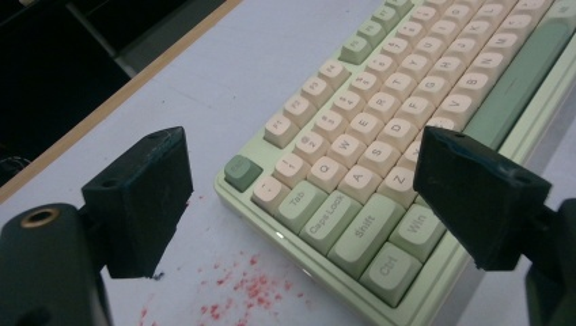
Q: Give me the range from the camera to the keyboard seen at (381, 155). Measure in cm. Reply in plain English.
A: Seen from the camera, the keyboard seen at (381, 155) lies at a depth of 15.9 centimetres.
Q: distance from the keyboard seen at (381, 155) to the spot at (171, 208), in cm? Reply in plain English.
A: The keyboard seen at (381, 155) and the spot at (171, 208) are 11.1 centimetres apart.
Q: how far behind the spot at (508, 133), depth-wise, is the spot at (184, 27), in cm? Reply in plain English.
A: In this image, the spot at (184, 27) is behind the spot at (508, 133) by roughly 148.3 centimetres.
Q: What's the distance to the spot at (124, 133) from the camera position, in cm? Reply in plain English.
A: The z-distance from the camera to the spot at (124, 133) is 33.5 centimetres.
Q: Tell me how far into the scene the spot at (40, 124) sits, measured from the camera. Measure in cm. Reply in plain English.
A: From the lens, the spot at (40, 124) is about 149.6 centimetres away.
